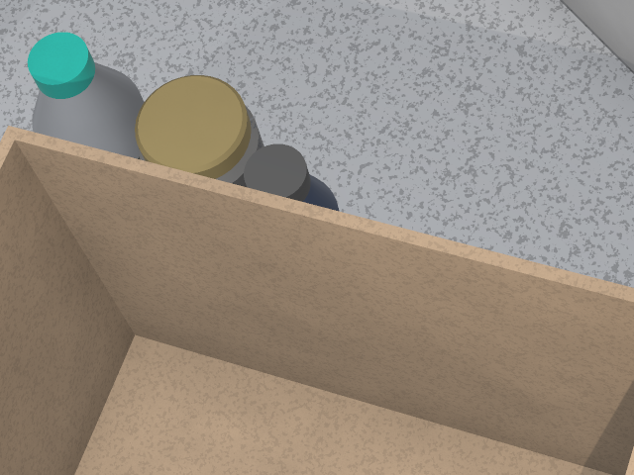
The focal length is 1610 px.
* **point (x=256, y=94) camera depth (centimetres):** 95.4
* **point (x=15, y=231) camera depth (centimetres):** 72.2
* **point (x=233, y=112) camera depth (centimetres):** 78.3
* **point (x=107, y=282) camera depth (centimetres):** 82.7
